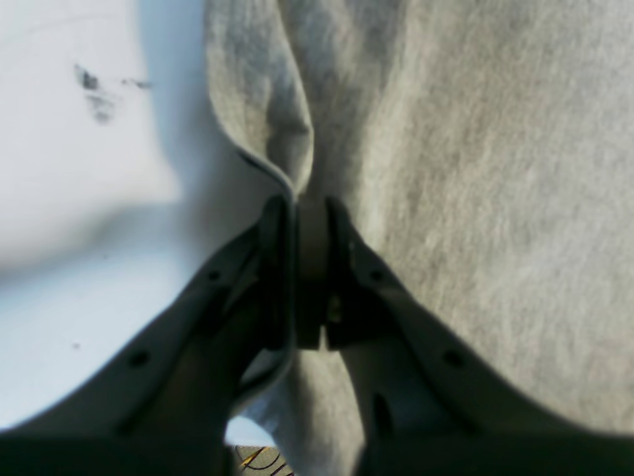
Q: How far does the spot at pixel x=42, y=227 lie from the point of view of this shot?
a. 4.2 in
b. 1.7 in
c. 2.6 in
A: a.
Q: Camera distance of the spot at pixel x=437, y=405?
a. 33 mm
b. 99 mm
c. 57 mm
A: c.
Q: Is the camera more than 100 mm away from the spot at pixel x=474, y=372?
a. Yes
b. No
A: b.
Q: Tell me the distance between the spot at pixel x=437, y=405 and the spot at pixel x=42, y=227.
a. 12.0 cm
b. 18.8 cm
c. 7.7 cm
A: a.
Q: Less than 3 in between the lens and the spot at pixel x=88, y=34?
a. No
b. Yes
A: a.
